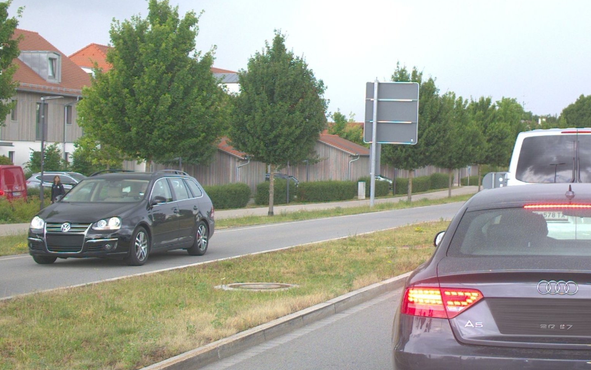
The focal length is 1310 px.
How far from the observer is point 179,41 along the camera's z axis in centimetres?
3808

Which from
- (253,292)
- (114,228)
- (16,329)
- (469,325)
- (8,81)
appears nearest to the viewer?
(469,325)

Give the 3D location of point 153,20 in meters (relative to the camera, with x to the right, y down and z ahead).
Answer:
(-4.23, -4.86, 39.19)

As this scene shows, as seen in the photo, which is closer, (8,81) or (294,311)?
(294,311)

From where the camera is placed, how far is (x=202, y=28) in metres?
39.7

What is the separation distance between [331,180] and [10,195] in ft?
116

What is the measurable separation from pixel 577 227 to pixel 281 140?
43287mm

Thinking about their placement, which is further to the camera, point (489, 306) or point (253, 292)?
point (253, 292)

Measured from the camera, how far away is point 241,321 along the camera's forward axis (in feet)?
38.4

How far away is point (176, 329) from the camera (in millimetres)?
11252

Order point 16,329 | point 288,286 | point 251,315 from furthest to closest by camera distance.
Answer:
point 288,286 → point 251,315 → point 16,329

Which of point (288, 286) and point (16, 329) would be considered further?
point (288, 286)

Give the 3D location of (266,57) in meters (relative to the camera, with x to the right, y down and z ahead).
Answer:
(-1.13, -4.84, 50.19)

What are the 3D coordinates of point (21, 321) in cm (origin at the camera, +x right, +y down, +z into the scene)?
(-247, 122, 1185)

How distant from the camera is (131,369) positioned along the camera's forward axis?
9107mm

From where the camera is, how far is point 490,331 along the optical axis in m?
6.16

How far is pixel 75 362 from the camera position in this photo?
9.67 metres

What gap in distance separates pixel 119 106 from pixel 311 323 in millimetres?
26459

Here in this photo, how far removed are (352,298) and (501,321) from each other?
7.92m

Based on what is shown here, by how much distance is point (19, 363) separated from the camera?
8769mm

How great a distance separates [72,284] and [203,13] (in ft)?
78.0

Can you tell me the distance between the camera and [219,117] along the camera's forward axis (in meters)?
39.0

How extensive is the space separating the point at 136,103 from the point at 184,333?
90.4ft
